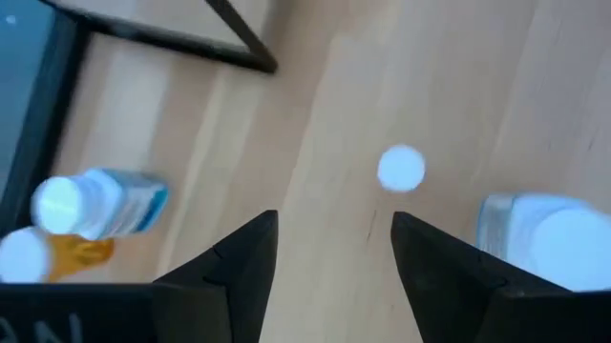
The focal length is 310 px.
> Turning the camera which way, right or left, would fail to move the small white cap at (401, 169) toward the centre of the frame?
left
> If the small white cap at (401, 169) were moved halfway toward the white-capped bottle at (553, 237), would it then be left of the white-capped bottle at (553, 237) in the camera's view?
yes
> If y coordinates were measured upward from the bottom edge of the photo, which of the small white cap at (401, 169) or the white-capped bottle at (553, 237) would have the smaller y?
the white-capped bottle
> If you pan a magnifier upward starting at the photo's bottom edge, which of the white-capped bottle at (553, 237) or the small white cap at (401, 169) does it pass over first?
the white-capped bottle
